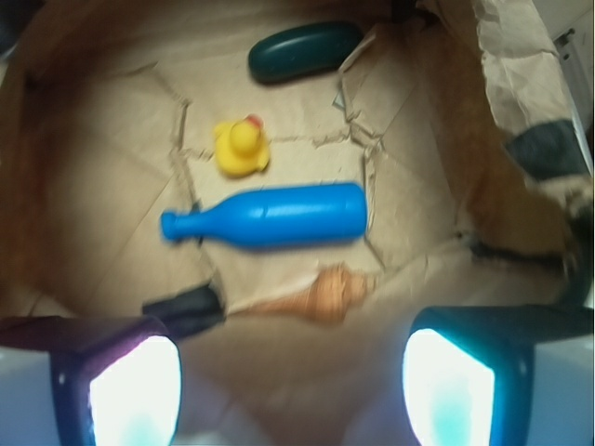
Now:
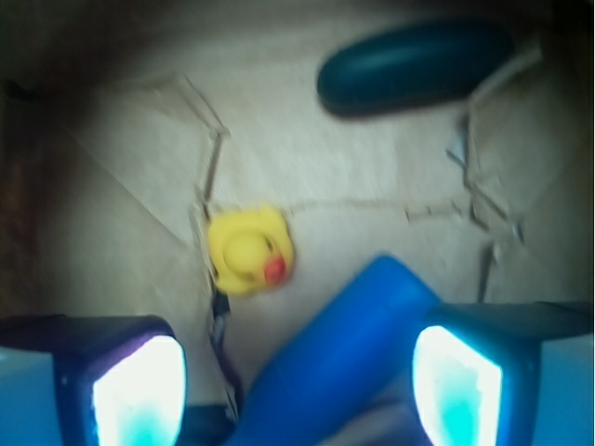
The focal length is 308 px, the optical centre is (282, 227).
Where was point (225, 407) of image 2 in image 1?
[208, 284]
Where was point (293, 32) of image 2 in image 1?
[228, 35]
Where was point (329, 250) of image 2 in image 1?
[268, 169]
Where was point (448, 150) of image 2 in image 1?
[333, 101]
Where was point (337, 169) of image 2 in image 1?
[266, 118]
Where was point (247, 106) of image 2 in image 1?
[203, 83]
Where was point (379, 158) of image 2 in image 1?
[292, 109]
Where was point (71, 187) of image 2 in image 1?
[72, 150]
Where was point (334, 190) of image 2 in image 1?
[266, 131]
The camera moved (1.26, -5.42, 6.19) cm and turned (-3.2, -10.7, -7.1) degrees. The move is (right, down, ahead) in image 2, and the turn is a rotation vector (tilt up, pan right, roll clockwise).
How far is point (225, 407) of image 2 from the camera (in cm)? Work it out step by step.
Match in image 1: (208, 284)
Lens distortion: small
Without the rotation = (208, 284) rotated by (3.2, 10.7, 7.1) degrees = (262, 259)
Disparity in y = 259 - 407 = -148 px
Pixels from centre = 259 - 227 = 32 px
Depth = (focal length * move down - pixels from centre * move ahead) / disparity = (308 * (-5.42) - 32 * 6.19) / (-148) = (-1669.36 - 198.08) / (-148) = -1867.44 / (-148) = 12.6 cm
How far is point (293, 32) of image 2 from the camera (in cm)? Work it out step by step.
Match in image 1: (228, 35)
Lens distortion: too large to triangulate
Depth by eye: about 12.6 cm
